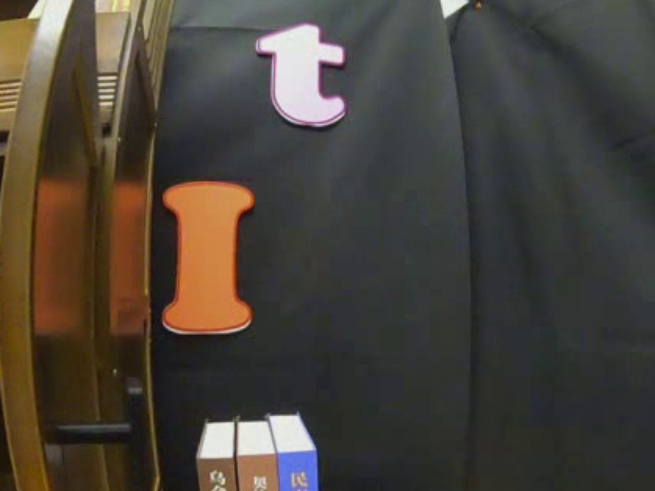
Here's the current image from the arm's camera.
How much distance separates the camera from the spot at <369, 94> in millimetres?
1131 millimeters.
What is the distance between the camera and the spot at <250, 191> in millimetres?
1015 millimeters.
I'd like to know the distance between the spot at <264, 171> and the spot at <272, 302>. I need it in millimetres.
309 millimeters.
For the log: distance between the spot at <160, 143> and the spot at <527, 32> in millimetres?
872 millimeters.
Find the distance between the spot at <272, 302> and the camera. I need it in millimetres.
990 millimeters.
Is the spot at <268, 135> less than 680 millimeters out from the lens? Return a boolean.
False
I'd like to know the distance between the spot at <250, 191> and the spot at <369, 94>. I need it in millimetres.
395 millimeters.
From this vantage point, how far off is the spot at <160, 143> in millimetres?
973 millimeters.
